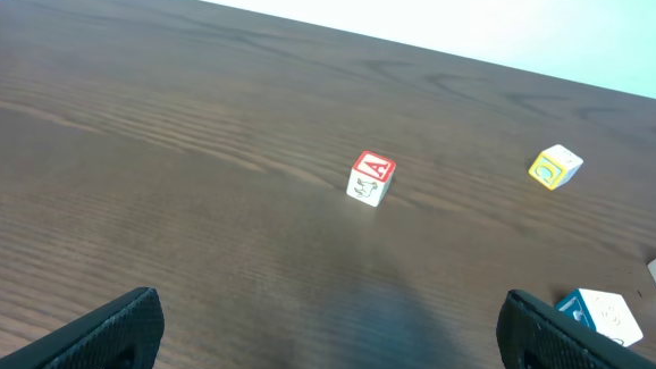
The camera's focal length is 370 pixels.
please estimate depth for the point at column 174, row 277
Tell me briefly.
Roughly 25.1 centimetres from the viewpoint.
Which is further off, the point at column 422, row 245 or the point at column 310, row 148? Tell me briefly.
Probably the point at column 310, row 148.
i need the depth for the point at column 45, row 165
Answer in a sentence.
The camera is 30.3 centimetres from the point at column 45, row 165.
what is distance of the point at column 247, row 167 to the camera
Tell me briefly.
About 33.6 centimetres from the camera.
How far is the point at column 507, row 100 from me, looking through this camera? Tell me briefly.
Somewhere near 49.5 centimetres.
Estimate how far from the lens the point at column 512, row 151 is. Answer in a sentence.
It's about 41.2 centimetres away.
